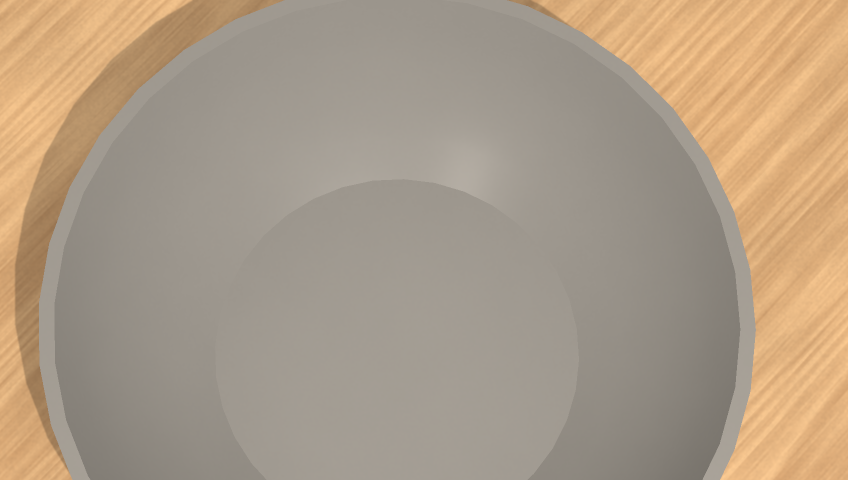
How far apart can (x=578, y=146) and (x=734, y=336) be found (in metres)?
0.054

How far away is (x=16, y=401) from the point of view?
19.34 inches

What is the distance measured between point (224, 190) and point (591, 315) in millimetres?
80

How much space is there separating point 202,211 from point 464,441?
71 mm

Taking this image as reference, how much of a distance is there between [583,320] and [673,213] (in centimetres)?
3.1

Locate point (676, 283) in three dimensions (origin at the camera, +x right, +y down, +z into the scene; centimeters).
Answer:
(5.1, 0.9, 47.9)

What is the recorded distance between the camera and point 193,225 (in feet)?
1.606

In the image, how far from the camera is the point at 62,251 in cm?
46.4

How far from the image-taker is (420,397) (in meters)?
0.488

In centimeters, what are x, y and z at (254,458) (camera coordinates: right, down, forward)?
(-3.4, 4.4, 48.4)

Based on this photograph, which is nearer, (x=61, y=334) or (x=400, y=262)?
(x=61, y=334)

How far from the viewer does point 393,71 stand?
49.1cm

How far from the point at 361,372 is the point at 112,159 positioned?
6.8 centimetres

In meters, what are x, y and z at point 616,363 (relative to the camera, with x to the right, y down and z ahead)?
(0.039, 0.025, 0.486)

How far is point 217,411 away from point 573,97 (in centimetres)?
9.7

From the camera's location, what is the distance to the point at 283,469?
48.4 centimetres

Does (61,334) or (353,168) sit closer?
(61,334)

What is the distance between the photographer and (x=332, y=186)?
1.640 feet

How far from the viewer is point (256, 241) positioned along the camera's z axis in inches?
19.55

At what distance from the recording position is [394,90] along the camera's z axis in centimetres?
49.4
